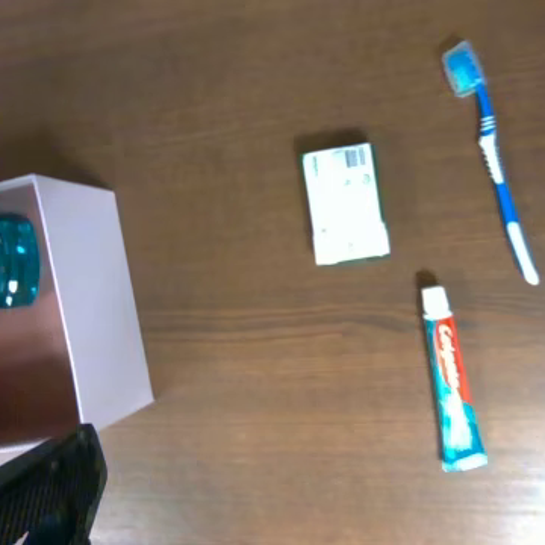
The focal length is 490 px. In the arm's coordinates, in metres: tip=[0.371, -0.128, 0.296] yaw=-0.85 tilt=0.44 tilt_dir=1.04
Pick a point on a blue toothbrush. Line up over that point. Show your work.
Blue toothbrush: at (460, 65)
Spot straight below the gripper: (394, 310)
Error right in the image ≈ 0.049 m
Error up in the image ≈ 0.190 m
Image right, in the arm's axes = (cos(yaw), sin(yaw)) = (cos(-0.85), sin(-0.85)) = (0.660, -0.751)
Image up, in the arm's axes = (-sin(yaw), cos(yaw)) = (0.751, 0.660)
Move = error right × image right + error up × image up = 0.049 × (0.660, -0.751) + 0.190 × (0.751, 0.660) = (0.175, 0.089) m
Goal = tip + move = (0.371, -0.128) + (0.175, 0.089) = (0.546, -0.039) m
Length of the move = √(0.175² + 0.089²) = 0.196 m
Lined up before the move (within 0.02 m)? 0.196 ≥ 0.02, so no
